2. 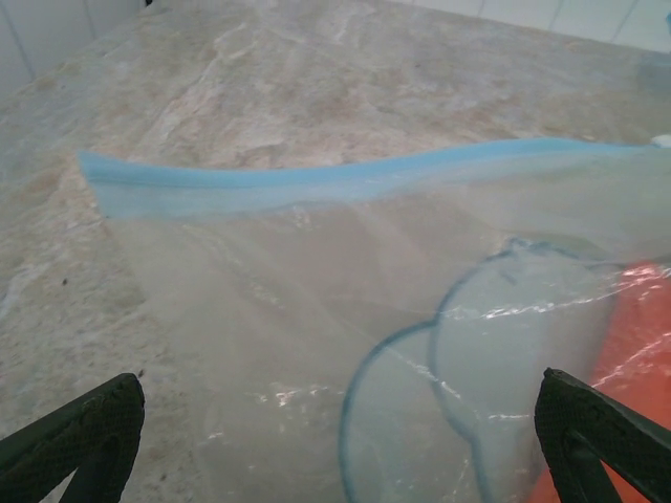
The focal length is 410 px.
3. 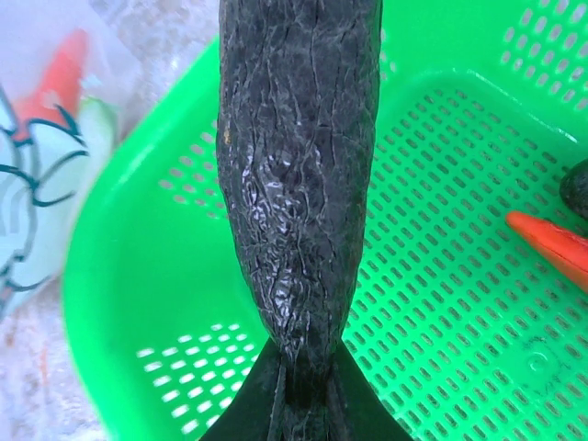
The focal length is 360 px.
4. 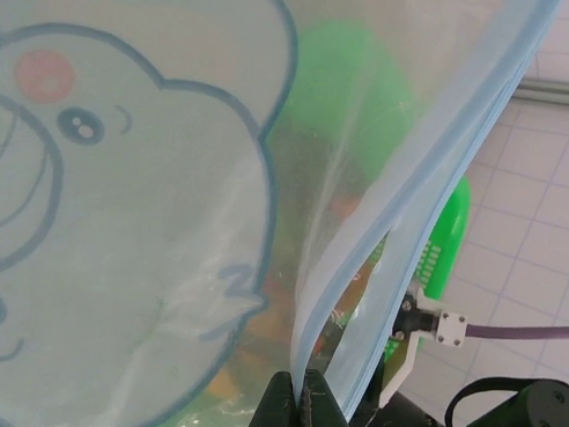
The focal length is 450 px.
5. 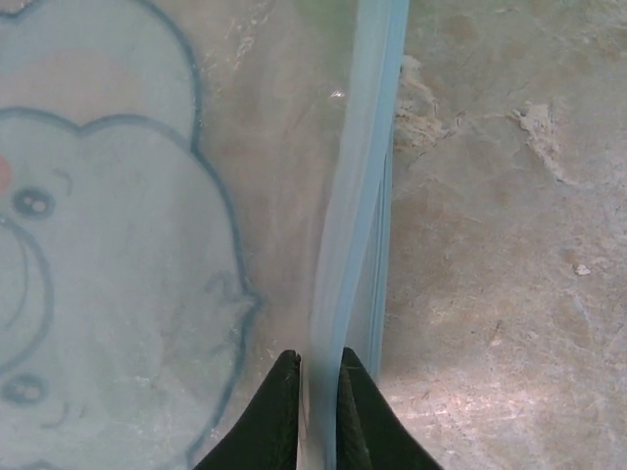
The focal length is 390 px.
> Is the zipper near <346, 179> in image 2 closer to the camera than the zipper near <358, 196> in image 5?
no
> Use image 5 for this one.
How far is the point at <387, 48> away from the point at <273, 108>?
35 mm
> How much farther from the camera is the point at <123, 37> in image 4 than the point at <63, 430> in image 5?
114 mm
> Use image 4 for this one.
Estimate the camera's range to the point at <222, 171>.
242 mm
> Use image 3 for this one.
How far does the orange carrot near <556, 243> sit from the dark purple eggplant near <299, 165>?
147 mm
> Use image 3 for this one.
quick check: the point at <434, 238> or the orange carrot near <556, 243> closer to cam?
the orange carrot near <556, 243>
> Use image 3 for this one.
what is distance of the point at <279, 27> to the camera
68 mm
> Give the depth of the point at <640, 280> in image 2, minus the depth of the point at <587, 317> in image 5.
81 mm
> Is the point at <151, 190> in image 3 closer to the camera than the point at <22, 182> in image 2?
yes
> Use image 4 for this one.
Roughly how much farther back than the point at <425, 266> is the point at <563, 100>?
278 mm
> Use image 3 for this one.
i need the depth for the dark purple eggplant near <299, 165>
70 mm
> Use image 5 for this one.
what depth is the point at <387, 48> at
104 mm
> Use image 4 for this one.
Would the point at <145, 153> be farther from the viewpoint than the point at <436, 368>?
no
